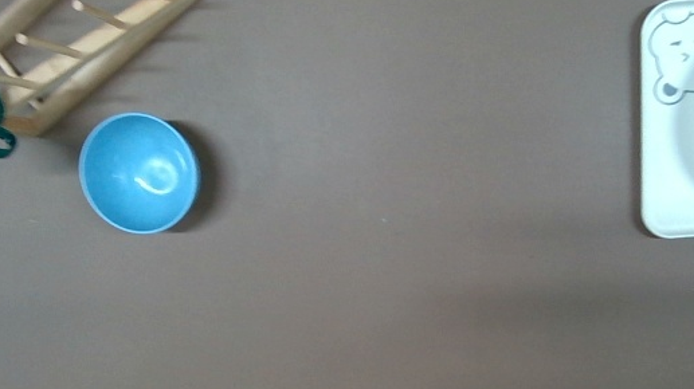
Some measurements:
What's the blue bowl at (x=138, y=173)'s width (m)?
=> Best guess: 0.133 meters.
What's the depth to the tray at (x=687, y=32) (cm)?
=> About 58.4 centimeters.
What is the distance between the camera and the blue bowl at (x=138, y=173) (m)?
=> Looks like 0.623 meters.
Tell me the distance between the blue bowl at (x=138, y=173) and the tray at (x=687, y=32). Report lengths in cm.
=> Estimated: 65.9 centimeters.
